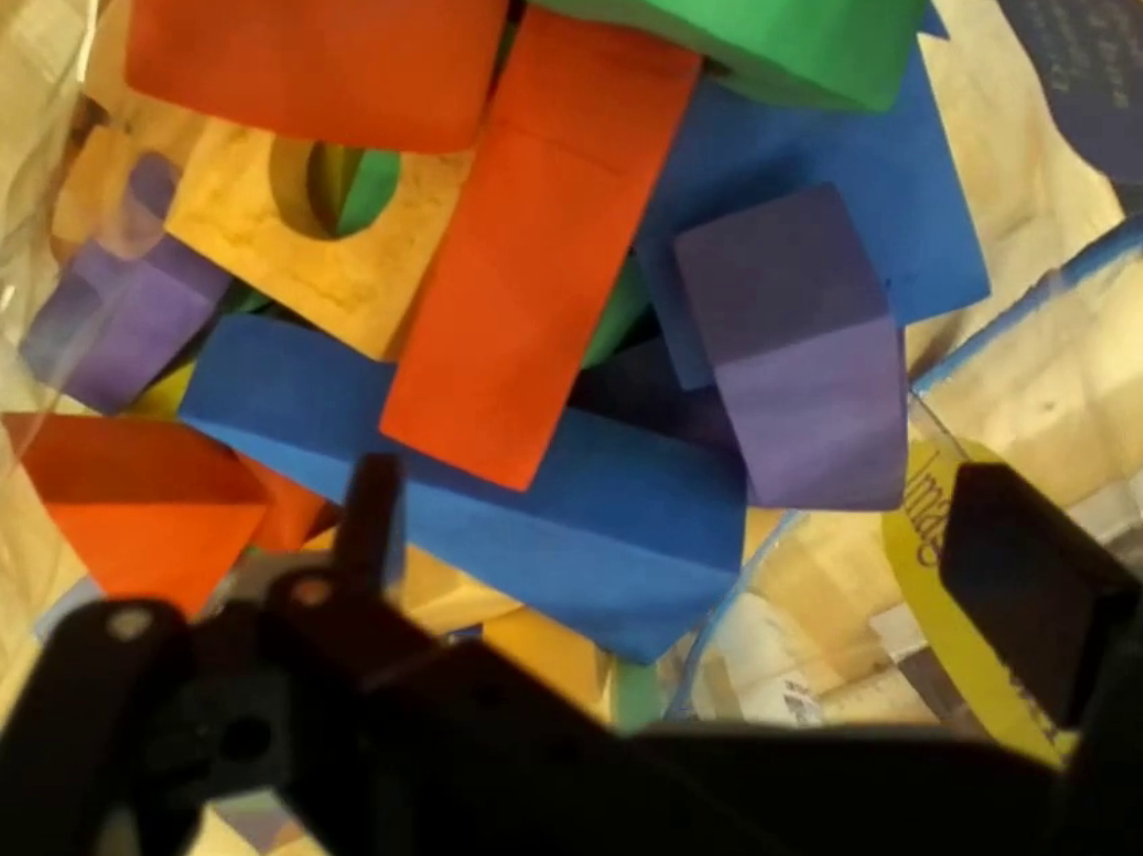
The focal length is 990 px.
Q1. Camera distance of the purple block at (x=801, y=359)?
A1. 20.3 centimetres.

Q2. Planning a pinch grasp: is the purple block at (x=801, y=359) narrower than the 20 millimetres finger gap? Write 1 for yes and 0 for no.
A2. 0

